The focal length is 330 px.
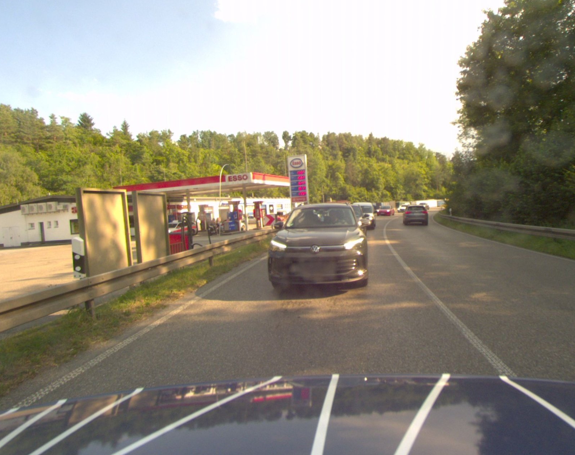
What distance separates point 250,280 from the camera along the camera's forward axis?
26.1 ft

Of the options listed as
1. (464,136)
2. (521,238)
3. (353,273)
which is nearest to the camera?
(353,273)

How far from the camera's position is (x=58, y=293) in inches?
434

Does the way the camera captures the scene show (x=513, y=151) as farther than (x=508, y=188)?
Yes

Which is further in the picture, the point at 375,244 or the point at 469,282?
the point at 375,244

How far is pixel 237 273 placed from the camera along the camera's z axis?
29.6ft

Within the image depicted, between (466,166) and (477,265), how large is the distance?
950 inches

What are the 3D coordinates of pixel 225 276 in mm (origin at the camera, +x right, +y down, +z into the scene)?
(-1418, 1175, 8448)

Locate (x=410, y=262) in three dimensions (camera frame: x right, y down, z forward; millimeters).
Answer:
(3536, 1000, 8871)

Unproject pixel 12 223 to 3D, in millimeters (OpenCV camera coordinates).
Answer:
(-27456, -625, 38265)

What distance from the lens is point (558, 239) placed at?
8.76 metres

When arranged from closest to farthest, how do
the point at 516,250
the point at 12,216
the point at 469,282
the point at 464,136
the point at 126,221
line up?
the point at 469,282 < the point at 126,221 < the point at 516,250 < the point at 12,216 < the point at 464,136

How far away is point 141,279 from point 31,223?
127 feet

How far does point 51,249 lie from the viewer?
3089 cm

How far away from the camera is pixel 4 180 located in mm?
70528

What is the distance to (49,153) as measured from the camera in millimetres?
84272

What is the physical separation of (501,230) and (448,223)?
12.5 m

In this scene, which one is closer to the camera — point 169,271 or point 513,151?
point 169,271

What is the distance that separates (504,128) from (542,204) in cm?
1079

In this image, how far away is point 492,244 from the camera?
477 inches

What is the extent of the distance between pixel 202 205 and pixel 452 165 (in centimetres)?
2802

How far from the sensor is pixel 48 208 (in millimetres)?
35574

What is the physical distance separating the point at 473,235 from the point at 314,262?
45.1 ft
